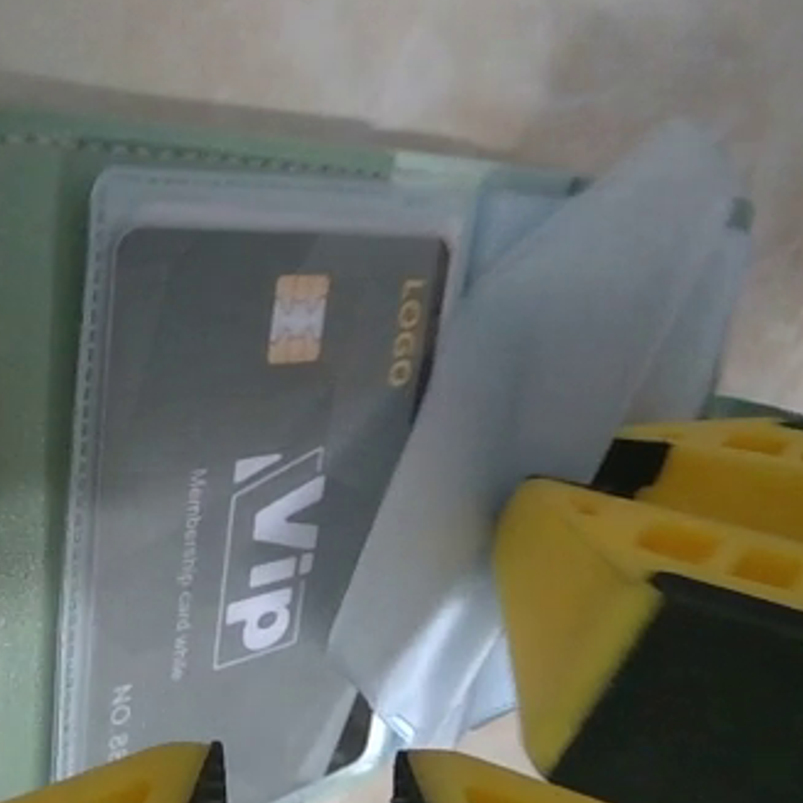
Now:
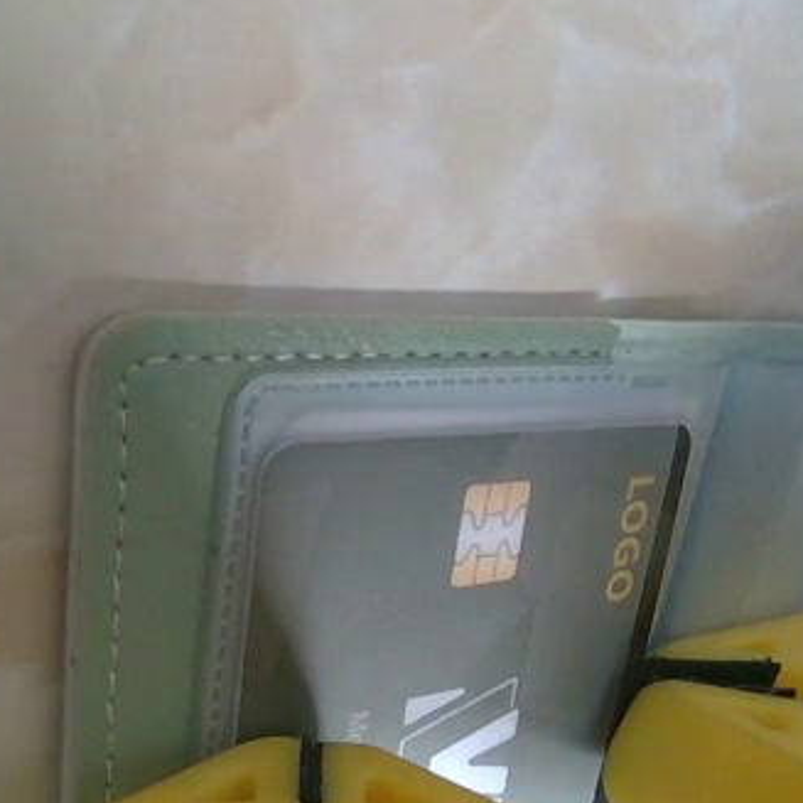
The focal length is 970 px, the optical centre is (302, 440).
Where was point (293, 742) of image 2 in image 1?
on the gripper
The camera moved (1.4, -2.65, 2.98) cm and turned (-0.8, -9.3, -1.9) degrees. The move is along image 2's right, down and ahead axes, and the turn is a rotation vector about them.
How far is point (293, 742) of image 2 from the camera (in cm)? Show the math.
In image 1: it moves with the camera, so can't triangulate
Depth by eye ≈ 8.9 cm
